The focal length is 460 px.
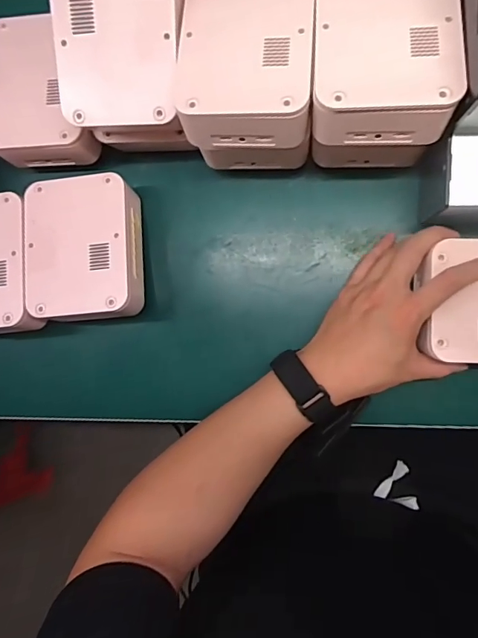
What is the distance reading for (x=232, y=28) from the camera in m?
0.34

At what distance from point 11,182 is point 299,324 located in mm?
333

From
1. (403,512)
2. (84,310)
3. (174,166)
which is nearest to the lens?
(84,310)

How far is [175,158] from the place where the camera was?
1.483 ft

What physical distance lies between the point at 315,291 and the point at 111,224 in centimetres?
19.7

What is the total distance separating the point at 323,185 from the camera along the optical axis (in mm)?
431

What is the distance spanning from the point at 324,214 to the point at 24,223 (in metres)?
0.28

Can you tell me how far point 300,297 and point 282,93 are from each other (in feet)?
0.59

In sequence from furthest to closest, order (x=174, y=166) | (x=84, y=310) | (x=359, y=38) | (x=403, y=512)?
(x=403, y=512) → (x=174, y=166) → (x=84, y=310) → (x=359, y=38)

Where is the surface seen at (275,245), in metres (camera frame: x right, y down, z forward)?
(0.035, -0.071, 0.442)

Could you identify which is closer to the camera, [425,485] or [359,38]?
[359,38]

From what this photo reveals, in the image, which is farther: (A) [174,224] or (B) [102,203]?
(A) [174,224]

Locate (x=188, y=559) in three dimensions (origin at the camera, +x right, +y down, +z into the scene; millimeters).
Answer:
(-40, 190, 364)

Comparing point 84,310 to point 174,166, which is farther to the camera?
point 174,166

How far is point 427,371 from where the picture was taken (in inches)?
15.19

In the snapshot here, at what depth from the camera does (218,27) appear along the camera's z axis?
1.112ft

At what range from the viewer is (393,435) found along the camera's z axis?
1.690ft

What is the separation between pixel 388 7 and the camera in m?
0.32

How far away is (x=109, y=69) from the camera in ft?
1.15

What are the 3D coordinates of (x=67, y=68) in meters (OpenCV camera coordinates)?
(-0.134, -0.196, 0.358)

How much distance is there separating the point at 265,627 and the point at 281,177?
0.43 meters

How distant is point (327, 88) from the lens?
0.31 m

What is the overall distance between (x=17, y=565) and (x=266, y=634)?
1.29m
